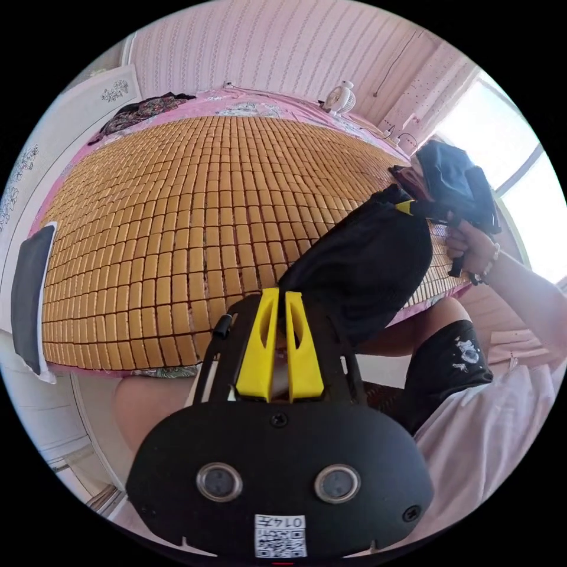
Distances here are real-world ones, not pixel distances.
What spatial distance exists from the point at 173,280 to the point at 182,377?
137mm

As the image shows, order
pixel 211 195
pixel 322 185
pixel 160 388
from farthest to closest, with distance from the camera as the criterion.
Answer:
pixel 322 185 → pixel 211 195 → pixel 160 388

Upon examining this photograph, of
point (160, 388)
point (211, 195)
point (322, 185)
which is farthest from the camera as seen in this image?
point (322, 185)

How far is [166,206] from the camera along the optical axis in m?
0.222

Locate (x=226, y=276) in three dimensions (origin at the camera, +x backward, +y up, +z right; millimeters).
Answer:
(-214, 18, -80)

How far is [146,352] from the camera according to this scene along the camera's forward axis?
0.158 metres

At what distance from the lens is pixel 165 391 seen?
0.532 feet

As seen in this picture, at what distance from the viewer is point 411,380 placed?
0.924 feet

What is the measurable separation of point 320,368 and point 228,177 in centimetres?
35.6

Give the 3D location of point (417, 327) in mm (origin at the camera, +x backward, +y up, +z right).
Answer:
(-381, -109, 378)

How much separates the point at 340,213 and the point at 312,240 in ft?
0.370

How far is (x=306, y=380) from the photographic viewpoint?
0.209ft

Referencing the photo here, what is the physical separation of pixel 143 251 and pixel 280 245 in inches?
8.43

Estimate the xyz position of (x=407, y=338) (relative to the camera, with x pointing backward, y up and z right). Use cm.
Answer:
(-41.0, -14.6, 36.5)

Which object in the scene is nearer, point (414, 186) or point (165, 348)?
point (165, 348)

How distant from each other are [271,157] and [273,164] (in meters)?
0.034

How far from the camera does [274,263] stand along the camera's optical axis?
0.239 meters

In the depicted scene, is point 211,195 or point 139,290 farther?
point 211,195

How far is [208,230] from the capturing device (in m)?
0.228

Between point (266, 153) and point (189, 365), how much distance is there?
0.476 metres

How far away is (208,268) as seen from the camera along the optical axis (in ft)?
0.690

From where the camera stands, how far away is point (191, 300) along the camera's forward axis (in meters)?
0.191

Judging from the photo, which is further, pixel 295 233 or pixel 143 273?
pixel 295 233
